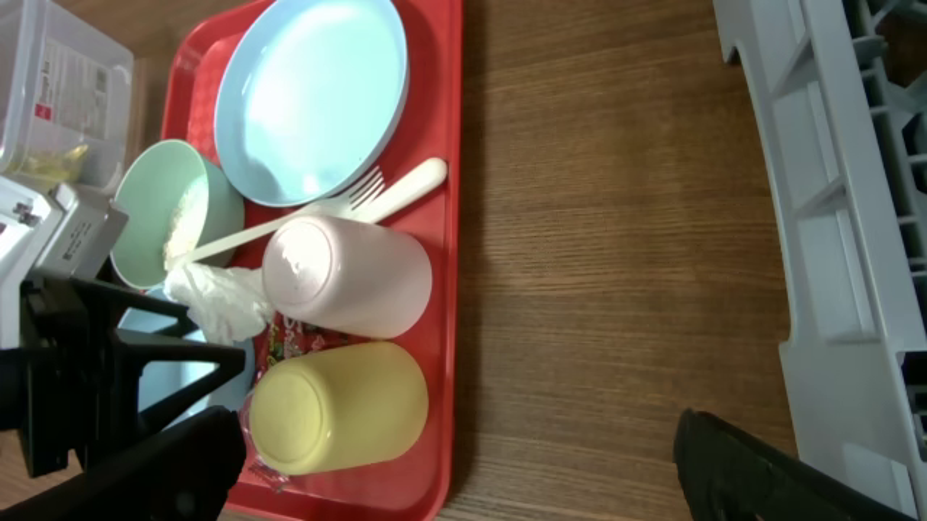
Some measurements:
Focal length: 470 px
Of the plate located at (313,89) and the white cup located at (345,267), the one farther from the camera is the plate.
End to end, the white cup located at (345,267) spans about 99mm.
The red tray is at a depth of 294mm.
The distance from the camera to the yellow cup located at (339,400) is 230mm.
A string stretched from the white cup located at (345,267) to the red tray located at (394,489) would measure 153mm.
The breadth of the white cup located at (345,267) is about 62mm.
